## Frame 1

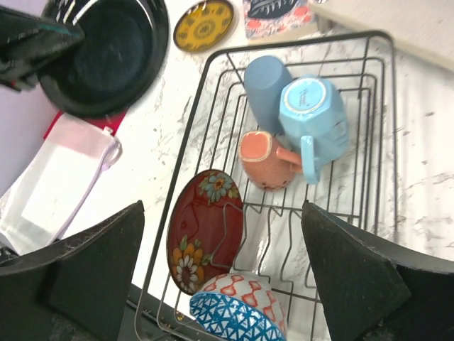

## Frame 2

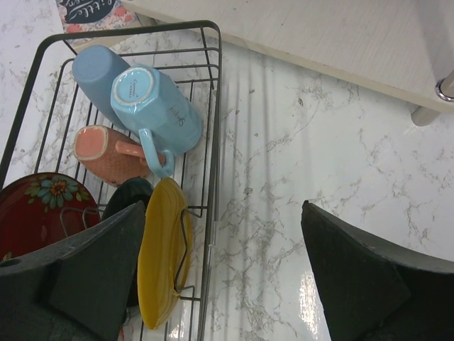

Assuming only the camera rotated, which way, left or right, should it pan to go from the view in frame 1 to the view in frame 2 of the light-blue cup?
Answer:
right
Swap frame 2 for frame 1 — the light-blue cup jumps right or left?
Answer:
right
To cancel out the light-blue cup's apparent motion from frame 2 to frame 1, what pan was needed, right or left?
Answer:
right
